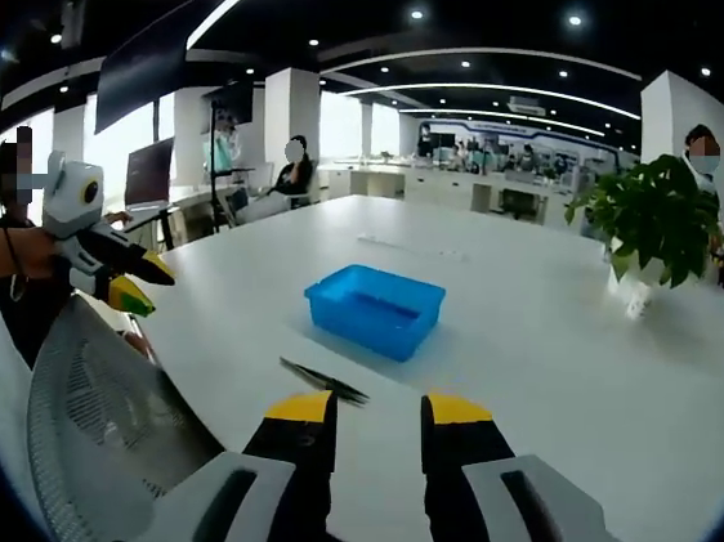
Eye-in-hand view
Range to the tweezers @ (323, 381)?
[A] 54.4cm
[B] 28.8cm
B
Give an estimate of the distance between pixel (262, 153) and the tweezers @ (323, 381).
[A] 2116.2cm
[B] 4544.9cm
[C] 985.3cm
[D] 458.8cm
D
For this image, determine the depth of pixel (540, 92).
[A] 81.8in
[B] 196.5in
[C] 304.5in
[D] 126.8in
D
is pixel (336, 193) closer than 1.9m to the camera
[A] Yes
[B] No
B
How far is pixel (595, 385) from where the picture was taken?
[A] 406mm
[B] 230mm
B
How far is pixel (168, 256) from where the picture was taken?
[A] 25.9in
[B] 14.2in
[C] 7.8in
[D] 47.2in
A
